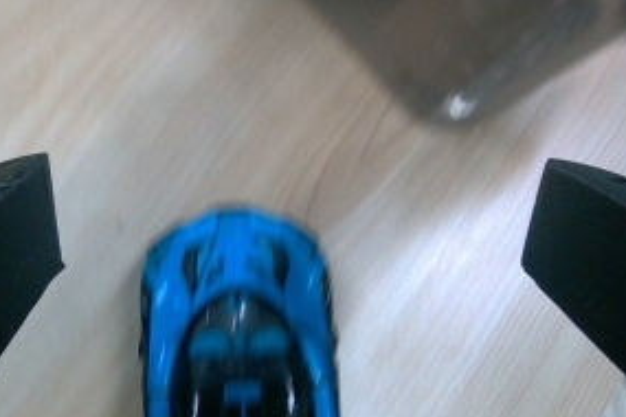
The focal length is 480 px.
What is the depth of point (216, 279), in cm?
16.2
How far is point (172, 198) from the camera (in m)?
0.198
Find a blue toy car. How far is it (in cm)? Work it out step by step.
Location: (238, 343)
Edges: (141, 313), (330, 313)
Span in the image = 330 − 141 = 189 px
True span ≈ 6.3 cm
Distance from the camera = focal length × true span / span in the image = 480 × 6.3 / 189 = 16.0 cm
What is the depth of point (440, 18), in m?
0.228
